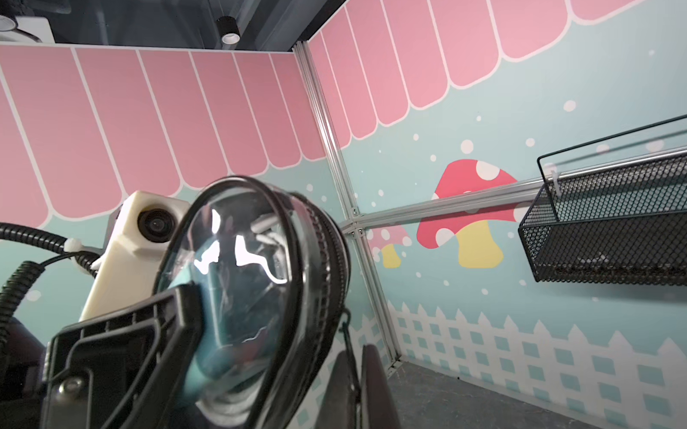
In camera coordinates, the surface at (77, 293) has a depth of 53.1 cm.
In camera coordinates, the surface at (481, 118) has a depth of 56.0 cm.
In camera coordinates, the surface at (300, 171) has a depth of 83.8 cm.
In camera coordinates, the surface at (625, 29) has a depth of 38.1 cm.
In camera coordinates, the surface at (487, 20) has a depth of 50.4 cm.
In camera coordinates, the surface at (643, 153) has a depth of 40.0 cm.
